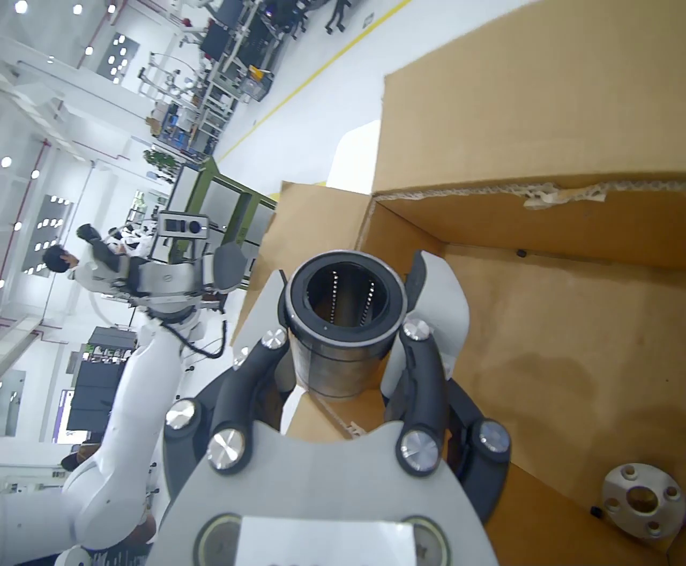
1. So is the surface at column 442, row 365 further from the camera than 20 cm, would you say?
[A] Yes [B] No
B
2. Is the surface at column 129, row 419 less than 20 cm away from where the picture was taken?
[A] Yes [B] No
B
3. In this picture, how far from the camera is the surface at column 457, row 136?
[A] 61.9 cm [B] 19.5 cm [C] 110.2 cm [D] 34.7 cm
B
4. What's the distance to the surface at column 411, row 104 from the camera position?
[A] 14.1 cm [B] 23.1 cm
B
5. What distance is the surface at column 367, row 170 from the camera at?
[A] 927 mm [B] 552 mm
B
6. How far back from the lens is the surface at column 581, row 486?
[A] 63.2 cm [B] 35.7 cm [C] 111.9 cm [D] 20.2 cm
D
